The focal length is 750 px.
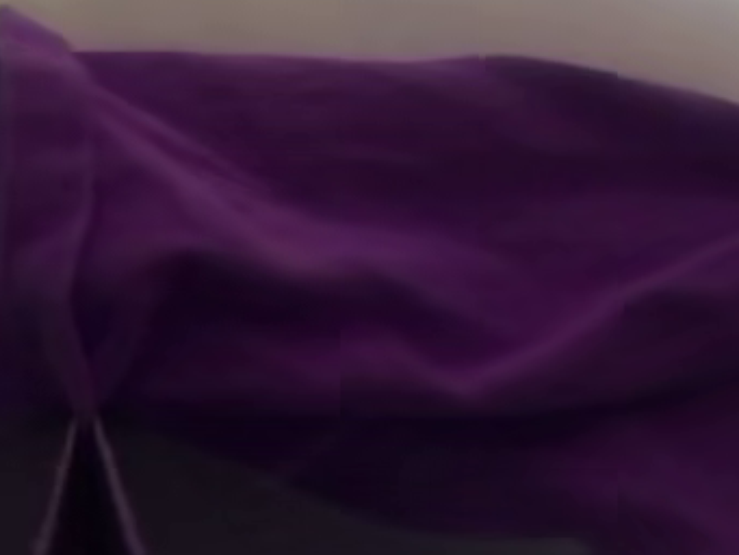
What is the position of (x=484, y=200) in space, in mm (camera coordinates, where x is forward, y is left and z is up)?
(202, -32, 20)

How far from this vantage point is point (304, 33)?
0.222m

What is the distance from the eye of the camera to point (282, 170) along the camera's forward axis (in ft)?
0.598

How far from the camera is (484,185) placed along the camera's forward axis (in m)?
0.204

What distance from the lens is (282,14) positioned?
0.224 meters

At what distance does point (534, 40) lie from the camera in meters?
0.267

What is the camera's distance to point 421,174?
19.7 centimetres

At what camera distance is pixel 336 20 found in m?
0.231

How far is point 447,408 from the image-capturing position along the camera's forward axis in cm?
16.3

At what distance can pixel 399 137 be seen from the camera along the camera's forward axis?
0.198m

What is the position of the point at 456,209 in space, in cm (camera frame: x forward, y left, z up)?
(19.7, -2.3, 1.7)
